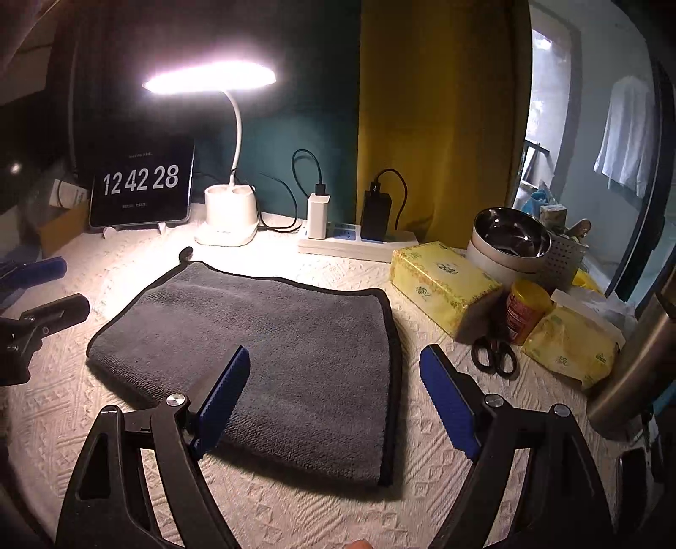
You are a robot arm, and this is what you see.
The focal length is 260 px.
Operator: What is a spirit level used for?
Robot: It is used to check whether a surface is level or upright.
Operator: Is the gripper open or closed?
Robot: Wide open
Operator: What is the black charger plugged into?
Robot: The white power strip
Operator: How much further from the lens than the spot at (x=211, y=381) is the spot at (x=465, y=76)?
Robot: ~0.160 m.
Operator: Which one's further back, the spot at (x=280, y=120) or the red jar @ (x=526, y=311)?
Robot: The spot at (x=280, y=120).
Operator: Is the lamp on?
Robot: Yes, the lamp is lit.
Operator: depth from camera for the steel bowl @ (x=509, y=237)
Robot: ~0.312 m.
